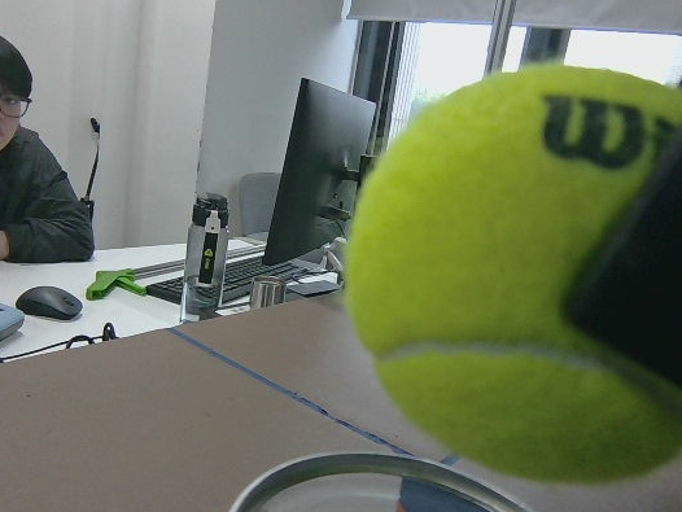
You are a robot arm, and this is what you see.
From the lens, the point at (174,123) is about 239cm away.
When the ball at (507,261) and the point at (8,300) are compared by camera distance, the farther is the point at (8,300).
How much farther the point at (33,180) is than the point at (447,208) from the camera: 125cm.
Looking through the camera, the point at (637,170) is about 8cm away.
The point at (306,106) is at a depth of 100cm.
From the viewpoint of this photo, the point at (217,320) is 83cm away.
